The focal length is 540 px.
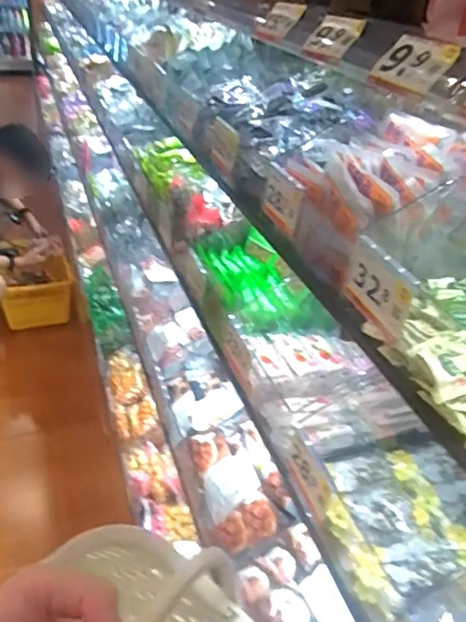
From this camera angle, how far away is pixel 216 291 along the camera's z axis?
2.857ft

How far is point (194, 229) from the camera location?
101.4 centimetres

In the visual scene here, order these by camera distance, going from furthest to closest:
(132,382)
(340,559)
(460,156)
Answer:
(132,382) > (460,156) > (340,559)

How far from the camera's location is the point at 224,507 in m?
0.808

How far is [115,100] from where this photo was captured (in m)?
2.238

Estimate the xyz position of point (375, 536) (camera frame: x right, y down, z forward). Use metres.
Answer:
(0.153, 0.243, 0.582)

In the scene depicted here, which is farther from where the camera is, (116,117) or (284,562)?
(116,117)

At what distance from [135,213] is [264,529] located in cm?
119.1

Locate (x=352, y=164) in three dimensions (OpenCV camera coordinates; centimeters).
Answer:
(14.1, -17.2, 62.9)

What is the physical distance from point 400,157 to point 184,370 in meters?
0.680

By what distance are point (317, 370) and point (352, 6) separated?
1.729ft

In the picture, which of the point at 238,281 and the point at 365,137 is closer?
the point at 365,137

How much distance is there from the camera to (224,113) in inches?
40.52

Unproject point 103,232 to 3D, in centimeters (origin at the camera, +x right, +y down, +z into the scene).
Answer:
(-40.0, -24.4, 165.0)

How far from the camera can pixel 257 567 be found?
2.430ft

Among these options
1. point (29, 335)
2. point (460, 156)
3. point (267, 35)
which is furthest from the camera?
point (29, 335)

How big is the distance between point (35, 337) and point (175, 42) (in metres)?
1.535

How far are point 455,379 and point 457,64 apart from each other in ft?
0.932

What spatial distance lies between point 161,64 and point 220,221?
612 mm

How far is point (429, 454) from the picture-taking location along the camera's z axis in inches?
28.44

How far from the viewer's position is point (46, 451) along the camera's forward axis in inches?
83.17

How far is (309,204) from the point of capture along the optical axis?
64.1 centimetres

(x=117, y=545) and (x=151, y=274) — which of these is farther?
(x=151, y=274)
